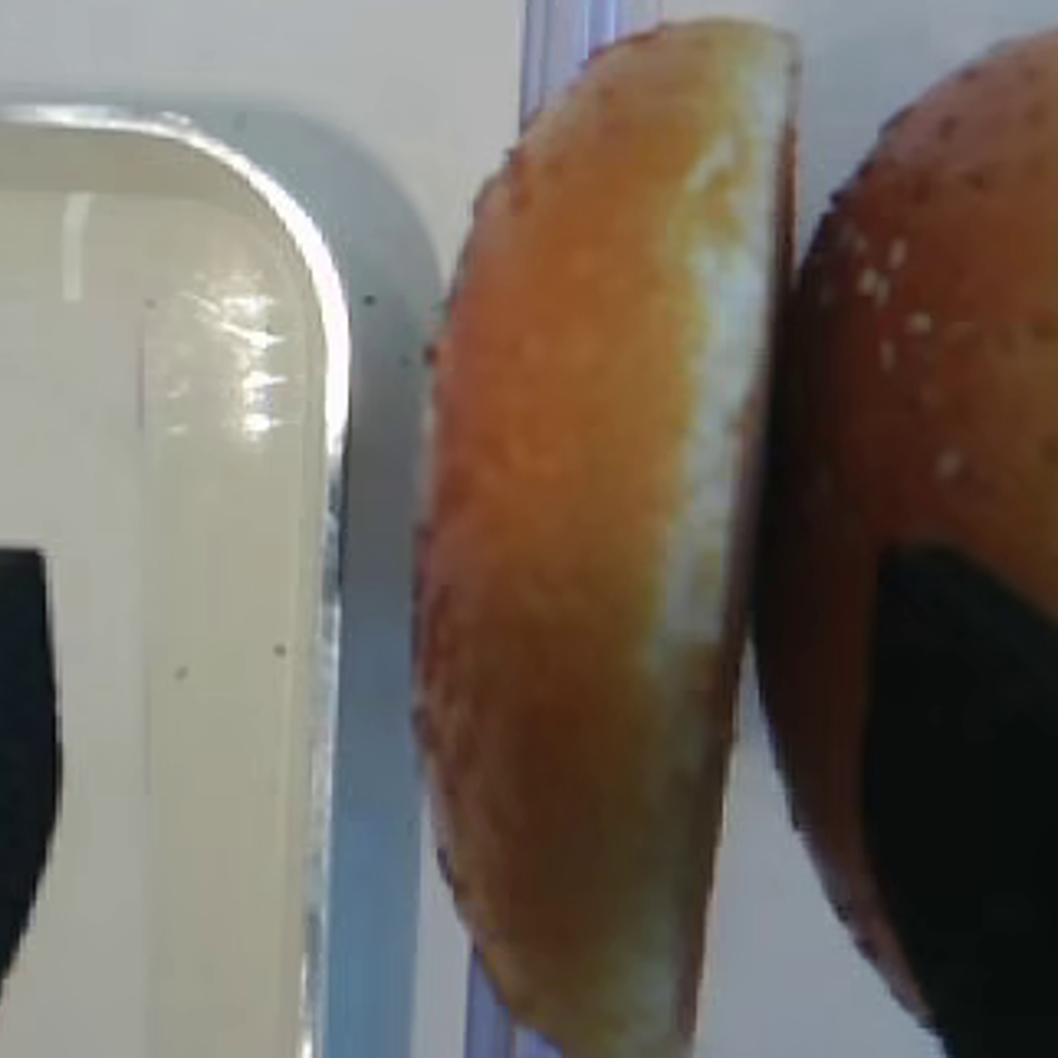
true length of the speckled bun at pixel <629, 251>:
8.0 centimetres.
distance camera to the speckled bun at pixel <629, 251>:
11.3 centimetres.
